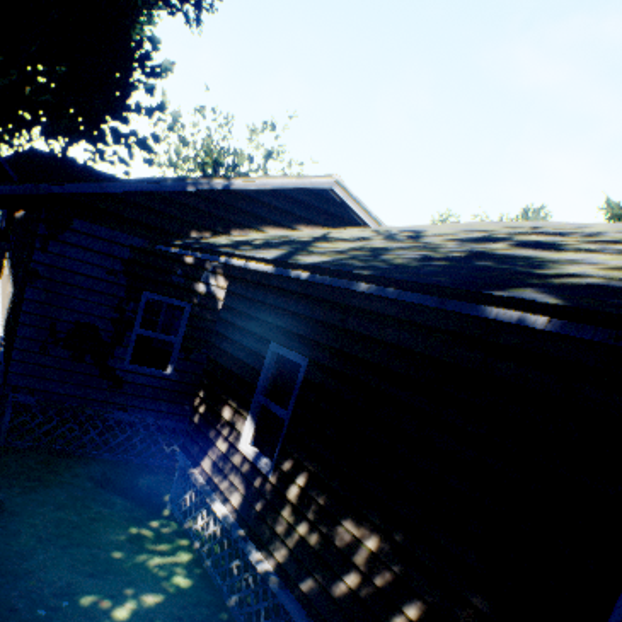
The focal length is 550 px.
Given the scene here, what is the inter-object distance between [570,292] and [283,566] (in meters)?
4.50

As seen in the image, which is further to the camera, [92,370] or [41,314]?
[92,370]

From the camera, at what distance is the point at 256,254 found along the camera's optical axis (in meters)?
5.68

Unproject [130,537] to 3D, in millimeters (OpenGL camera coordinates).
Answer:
(-2766, -3486, -7738)

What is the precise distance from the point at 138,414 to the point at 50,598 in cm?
516

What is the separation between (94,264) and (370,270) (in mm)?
7238

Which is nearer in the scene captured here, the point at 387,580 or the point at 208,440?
the point at 387,580

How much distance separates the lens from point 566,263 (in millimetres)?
4397

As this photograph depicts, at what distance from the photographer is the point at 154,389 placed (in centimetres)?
1079

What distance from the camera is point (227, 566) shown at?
7.16 m

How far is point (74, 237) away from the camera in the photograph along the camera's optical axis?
9.62 metres

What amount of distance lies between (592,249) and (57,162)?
48.0m

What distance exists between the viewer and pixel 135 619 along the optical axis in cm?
589

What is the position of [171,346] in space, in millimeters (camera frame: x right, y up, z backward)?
(-5539, -1395, -21139)

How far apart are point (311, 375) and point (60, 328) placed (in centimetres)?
563

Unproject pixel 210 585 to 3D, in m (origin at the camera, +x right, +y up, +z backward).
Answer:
(-1.40, -3.91, -7.21)

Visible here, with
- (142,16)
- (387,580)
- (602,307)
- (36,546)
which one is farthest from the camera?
(142,16)

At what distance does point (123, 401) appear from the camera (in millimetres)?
10490

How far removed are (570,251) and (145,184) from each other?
6.92 meters

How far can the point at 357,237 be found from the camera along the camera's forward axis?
8194mm

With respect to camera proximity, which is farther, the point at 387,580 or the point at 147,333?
the point at 147,333

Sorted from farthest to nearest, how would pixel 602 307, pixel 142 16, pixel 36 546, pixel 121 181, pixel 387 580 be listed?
pixel 142 16, pixel 121 181, pixel 36 546, pixel 387 580, pixel 602 307

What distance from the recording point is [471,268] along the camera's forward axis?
4.17m
